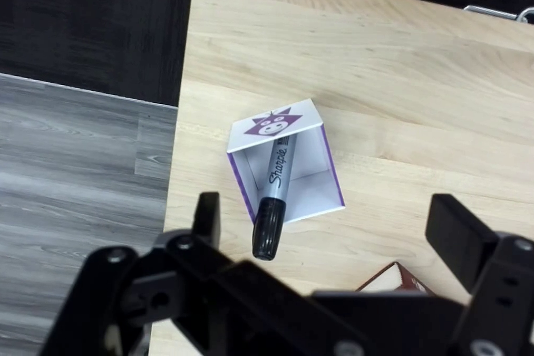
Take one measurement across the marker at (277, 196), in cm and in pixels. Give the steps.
Physical span ≈ 2.2 cm
Endpoints: (261, 193), (286, 198)
Span in pixels = √((286 − 261)² + (198 − 193)²) = 25 px
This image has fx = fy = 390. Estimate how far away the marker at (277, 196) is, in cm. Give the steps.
Depth = focal length × physical span / span in pixels = 390 × 2.2 / 25 = 34.3 cm
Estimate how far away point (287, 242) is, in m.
0.438
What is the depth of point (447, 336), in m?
0.083
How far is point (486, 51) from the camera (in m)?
0.354
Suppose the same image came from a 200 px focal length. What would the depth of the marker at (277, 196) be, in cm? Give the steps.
Depth = focal length × physical span / span in pixels = 200 × 2.2 / 25 = 17.6 cm
